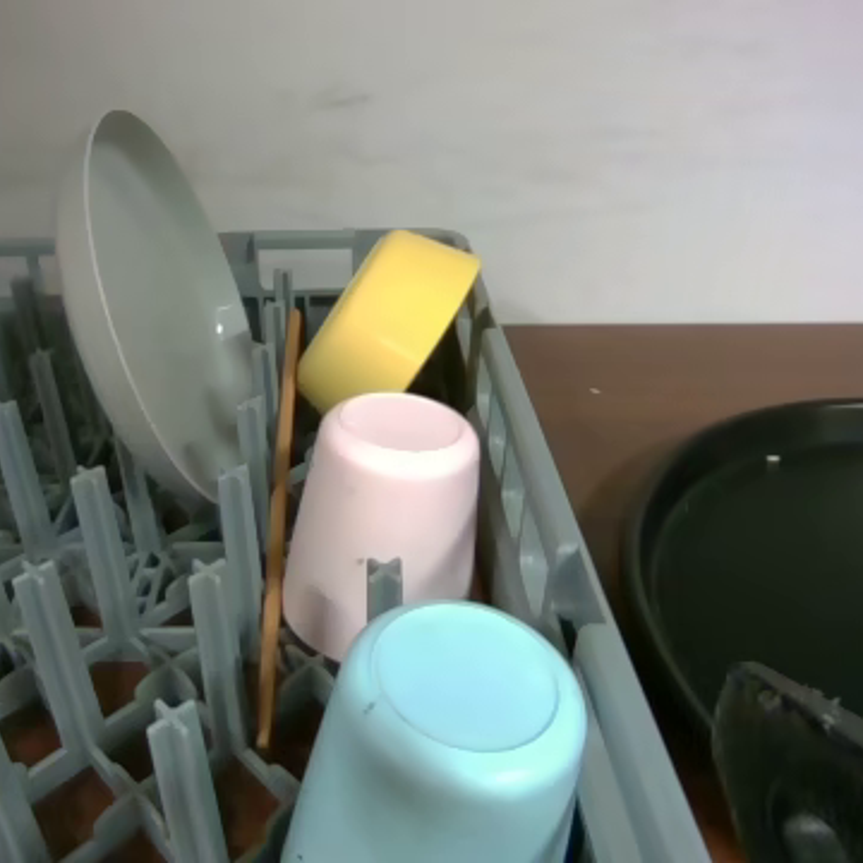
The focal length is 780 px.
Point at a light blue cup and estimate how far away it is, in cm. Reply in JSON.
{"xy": [447, 756], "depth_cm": 16.3}
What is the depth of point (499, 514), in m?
0.310
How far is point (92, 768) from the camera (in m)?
0.270
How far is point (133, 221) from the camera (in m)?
0.373
